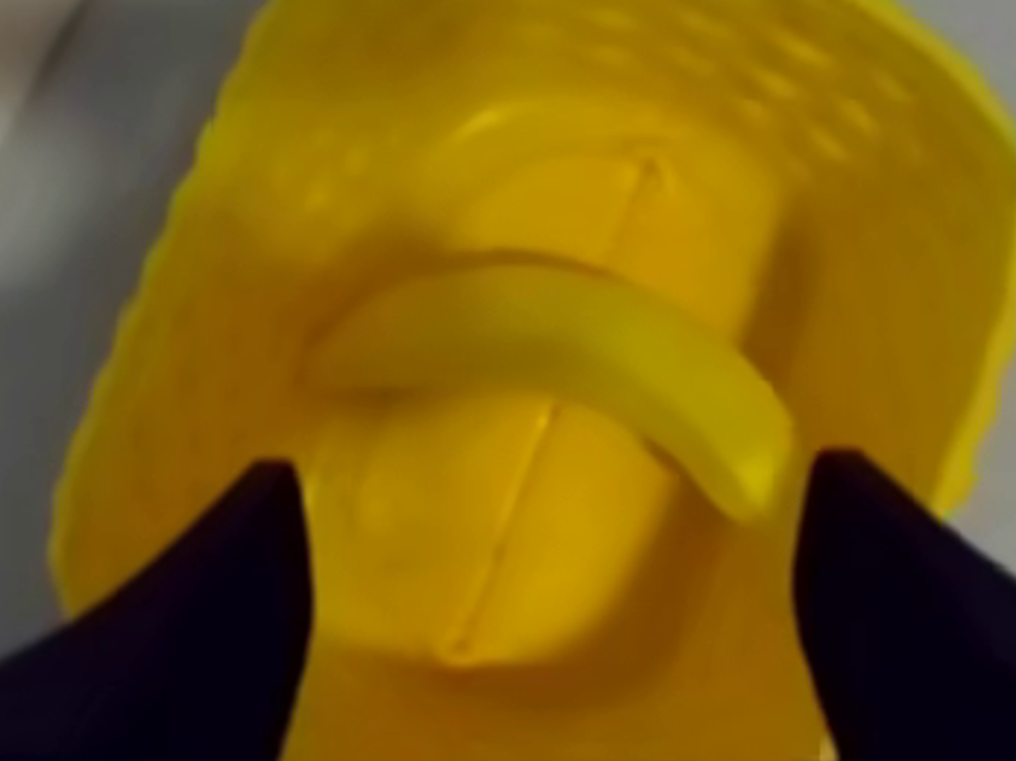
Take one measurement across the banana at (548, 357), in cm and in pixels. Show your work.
Physical size ≈ 12.4 cm
Opposite edges: (374, 301), (795, 437)
Apparent size = sqrt((795 - 374)^2 + (437 - 301)^2) = 442 px
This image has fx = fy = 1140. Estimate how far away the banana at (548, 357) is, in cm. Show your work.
Distance = focal length * physical size / apparent size = 1140 * 12.4 / 442 = 32.0 cm
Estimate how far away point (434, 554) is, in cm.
33.8
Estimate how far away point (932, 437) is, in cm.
24.6
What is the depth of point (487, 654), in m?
0.33
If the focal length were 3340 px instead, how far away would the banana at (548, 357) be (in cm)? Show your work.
Distance = focal length * physical size / apparent size = 3340 * 12.4 / 442 = 93.7 cm
